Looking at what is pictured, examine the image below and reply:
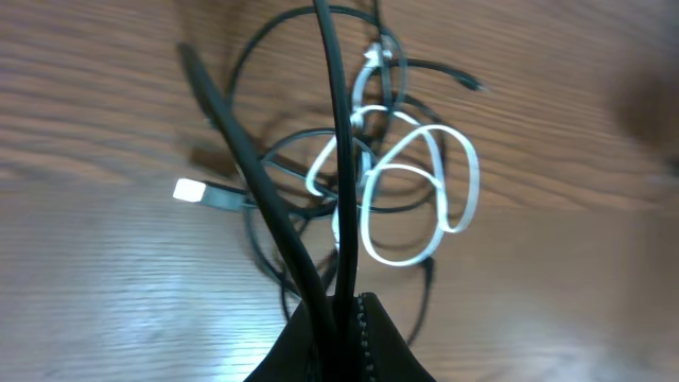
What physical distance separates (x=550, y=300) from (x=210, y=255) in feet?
1.21

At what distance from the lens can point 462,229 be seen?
32.9 cm

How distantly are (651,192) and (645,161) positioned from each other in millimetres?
44

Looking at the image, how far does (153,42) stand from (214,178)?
0.312ft

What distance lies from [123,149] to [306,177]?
12.4 cm

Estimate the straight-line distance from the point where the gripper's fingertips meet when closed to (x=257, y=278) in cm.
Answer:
18.3

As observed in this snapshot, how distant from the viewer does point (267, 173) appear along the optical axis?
0.836 feet

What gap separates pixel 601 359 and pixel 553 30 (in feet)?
1.33

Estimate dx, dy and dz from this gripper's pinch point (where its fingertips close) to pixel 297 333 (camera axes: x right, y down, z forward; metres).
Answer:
(-0.008, -0.004, -0.024)

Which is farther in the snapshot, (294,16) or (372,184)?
(372,184)

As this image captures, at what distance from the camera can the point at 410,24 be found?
11.10 inches

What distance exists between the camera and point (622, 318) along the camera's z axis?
17.42 inches

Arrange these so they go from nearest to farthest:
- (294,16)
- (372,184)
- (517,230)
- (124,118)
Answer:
(124,118), (294,16), (372,184), (517,230)

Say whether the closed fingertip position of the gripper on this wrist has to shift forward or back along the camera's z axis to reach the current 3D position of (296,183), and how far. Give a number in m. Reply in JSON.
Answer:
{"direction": "forward", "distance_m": 0.170}

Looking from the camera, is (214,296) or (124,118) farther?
(214,296)

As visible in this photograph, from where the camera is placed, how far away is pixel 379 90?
280 mm

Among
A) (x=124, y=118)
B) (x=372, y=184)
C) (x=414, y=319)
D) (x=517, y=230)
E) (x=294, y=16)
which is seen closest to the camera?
(x=124, y=118)

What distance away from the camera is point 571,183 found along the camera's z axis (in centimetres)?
37.5

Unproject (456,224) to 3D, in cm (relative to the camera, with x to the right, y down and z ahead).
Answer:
(10.8, 3.1, 32.6)

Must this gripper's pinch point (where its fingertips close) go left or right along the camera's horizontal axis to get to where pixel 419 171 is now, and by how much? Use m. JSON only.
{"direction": "right", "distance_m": 0.069}

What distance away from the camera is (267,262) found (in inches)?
10.44

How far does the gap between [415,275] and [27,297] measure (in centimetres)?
28.4

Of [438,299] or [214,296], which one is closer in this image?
[214,296]

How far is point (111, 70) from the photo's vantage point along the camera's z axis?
214mm

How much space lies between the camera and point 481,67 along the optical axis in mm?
313

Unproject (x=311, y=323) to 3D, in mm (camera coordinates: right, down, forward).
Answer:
(-7, 29, 76)

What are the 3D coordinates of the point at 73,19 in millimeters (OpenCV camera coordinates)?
(-160, -103, 204)
